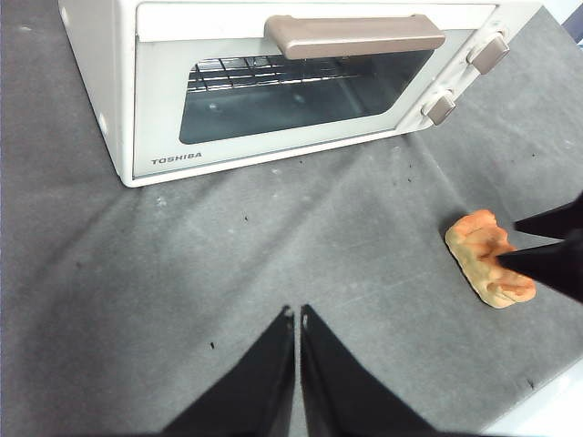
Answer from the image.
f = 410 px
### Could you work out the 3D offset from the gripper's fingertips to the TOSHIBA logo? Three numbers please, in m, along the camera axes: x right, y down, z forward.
(-0.088, -0.080, 0.210)

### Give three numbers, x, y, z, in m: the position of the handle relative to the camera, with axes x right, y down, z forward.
(0.003, -0.105, 0.241)

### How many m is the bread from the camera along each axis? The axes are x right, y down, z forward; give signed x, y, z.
(0.188, 0.021, 0.439)

